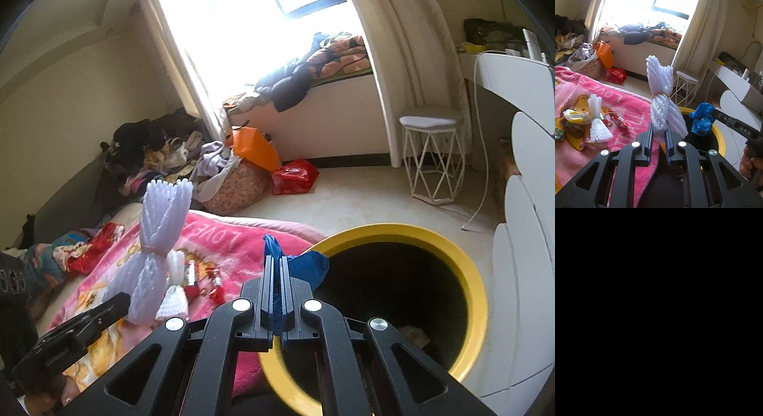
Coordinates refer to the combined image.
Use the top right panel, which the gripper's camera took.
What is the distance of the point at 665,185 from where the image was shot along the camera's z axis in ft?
0.637

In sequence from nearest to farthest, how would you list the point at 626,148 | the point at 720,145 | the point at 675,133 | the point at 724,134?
the point at 626,148 → the point at 675,133 → the point at 720,145 → the point at 724,134

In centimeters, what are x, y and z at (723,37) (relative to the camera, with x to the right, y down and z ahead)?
(93.6, -93.9, 97.0)

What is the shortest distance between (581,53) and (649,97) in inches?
45.98

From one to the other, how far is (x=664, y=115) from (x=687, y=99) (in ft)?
4.220

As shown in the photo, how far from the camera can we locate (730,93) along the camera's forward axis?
25.86 inches

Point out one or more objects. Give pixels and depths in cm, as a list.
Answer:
- pink blanket (628, 102): 37.9 cm

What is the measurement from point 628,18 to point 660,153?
224.1 cm

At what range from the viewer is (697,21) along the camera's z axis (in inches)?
33.73

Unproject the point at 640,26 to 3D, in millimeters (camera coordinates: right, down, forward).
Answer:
(-286, -1185, 1177)

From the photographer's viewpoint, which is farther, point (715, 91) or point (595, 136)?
point (715, 91)

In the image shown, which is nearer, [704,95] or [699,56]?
[699,56]

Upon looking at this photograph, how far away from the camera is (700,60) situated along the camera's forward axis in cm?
120.7

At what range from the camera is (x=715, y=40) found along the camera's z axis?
39.46 inches

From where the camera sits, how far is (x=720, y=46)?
1069 mm

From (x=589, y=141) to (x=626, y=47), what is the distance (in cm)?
156.0

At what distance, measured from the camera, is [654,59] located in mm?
166

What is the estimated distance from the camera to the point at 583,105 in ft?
0.951
